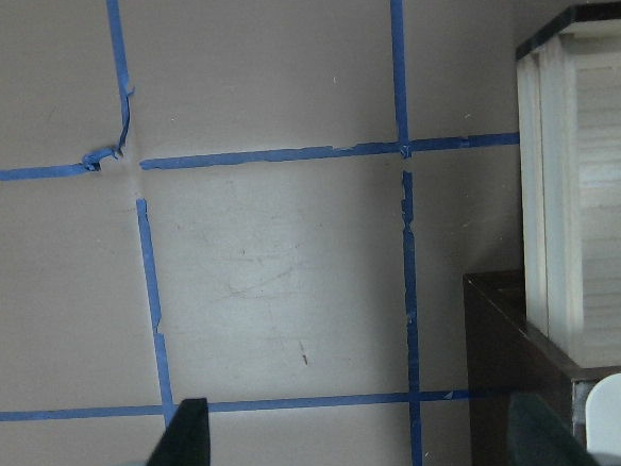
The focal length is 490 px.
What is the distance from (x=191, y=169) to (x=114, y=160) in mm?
70

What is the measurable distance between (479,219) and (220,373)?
0.28 metres

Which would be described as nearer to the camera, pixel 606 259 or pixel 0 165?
pixel 606 259

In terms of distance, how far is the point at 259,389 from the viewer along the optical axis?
1.553ft

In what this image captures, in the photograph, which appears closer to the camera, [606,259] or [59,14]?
[606,259]

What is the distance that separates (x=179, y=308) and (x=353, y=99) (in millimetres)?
248

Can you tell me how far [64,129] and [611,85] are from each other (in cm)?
42.9

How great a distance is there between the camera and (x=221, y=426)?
1.580ft

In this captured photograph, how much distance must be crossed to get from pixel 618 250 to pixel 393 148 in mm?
189

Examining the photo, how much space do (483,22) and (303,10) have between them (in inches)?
5.91

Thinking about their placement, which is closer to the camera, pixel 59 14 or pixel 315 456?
pixel 59 14

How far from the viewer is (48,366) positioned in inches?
18.85

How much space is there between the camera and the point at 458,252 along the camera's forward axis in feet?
1.45

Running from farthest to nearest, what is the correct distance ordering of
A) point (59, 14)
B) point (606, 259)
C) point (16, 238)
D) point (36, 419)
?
point (36, 419), point (16, 238), point (59, 14), point (606, 259)

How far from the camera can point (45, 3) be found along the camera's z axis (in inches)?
16.46

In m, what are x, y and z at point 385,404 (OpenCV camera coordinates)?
(0.072, 0.164, 0.470)

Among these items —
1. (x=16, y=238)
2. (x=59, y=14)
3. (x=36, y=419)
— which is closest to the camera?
(x=59, y=14)

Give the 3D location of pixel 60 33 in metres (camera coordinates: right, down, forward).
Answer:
(-0.214, -0.171, 0.422)

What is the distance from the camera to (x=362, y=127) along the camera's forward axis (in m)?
0.42

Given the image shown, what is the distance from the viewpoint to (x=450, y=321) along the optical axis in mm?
453

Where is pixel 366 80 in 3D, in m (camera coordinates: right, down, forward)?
(0.048, -0.130, 0.418)

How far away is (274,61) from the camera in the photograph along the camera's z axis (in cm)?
41.8

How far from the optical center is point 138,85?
427mm
